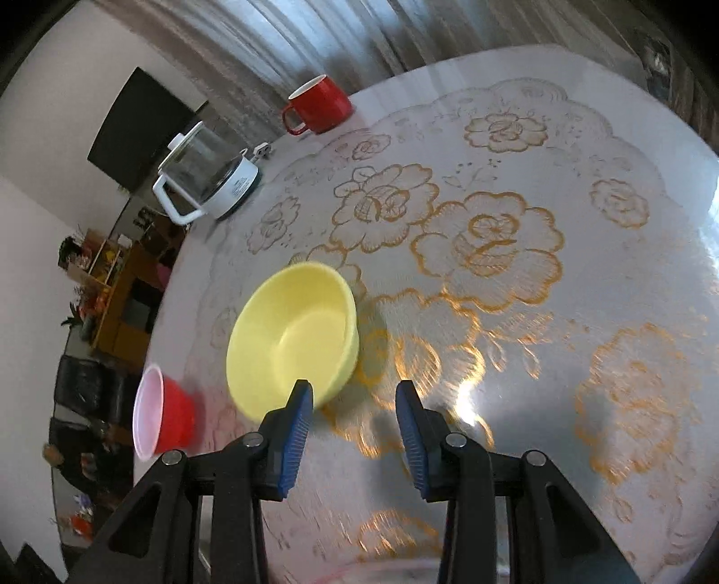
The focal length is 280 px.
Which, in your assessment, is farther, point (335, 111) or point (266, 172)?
point (266, 172)

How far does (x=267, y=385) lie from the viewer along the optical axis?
0.681 feet

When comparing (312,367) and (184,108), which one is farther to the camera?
(184,108)

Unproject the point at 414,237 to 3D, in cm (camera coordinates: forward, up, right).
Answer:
(21.5, 6.2, 5.0)

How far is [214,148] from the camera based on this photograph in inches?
14.74

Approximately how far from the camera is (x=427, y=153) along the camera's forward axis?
0.827 ft

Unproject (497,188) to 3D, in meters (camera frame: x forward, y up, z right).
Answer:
(0.192, 0.105, 0.121)

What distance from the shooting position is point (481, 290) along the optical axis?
0.554ft

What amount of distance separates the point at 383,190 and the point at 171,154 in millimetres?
377

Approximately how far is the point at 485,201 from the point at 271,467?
22.6cm

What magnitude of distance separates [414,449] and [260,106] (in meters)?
1.814

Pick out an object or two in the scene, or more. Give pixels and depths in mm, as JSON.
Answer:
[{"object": "kettle", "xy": [207, 179], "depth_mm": 400}, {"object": "red bowl", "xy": [162, 418], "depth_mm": 214}]

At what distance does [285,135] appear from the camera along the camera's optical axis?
51.0 cm

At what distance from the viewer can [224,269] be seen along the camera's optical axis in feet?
1.203

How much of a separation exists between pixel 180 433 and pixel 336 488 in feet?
0.646

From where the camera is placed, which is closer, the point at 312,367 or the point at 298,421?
the point at 298,421

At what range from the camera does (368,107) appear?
1.242 feet

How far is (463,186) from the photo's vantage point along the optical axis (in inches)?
8.32
